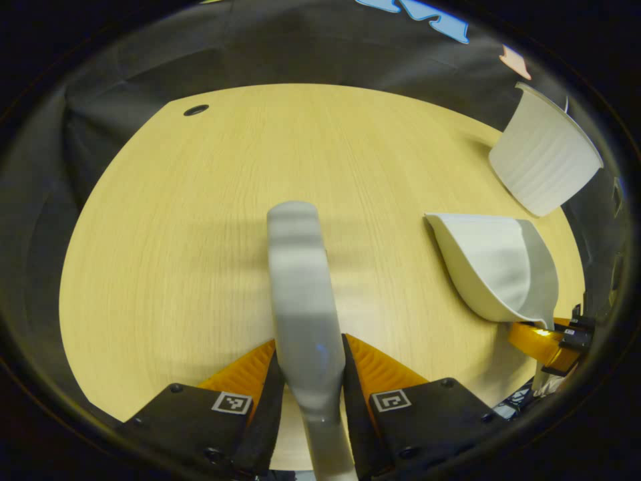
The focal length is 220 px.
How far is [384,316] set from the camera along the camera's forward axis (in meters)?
0.160

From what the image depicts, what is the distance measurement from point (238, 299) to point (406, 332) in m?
0.143

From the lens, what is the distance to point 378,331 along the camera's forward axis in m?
0.153

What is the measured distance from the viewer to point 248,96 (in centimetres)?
34.2

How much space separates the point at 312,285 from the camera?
0.118 metres

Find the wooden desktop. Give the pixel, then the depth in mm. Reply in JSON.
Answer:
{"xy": [183, 234], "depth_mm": 177}

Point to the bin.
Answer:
(543, 160)

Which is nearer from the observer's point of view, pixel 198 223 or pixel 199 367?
pixel 199 367

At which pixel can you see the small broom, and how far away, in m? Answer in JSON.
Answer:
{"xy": [303, 287], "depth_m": 0.117}

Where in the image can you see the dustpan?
(497, 267)

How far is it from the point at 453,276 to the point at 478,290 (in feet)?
0.105

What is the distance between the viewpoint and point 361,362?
99 mm

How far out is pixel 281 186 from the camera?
8.48 inches

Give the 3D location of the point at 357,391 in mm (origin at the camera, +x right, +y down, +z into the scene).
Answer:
(18, 77, 73)

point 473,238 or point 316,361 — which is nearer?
point 316,361

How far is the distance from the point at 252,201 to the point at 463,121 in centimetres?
62.1

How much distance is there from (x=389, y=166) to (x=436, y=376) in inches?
10.74

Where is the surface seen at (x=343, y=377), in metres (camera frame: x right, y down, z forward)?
(0.014, 0.084, 0.093)

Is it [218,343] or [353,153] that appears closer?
[218,343]

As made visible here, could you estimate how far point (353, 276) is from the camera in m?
0.175

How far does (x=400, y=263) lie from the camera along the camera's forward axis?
18.5 cm
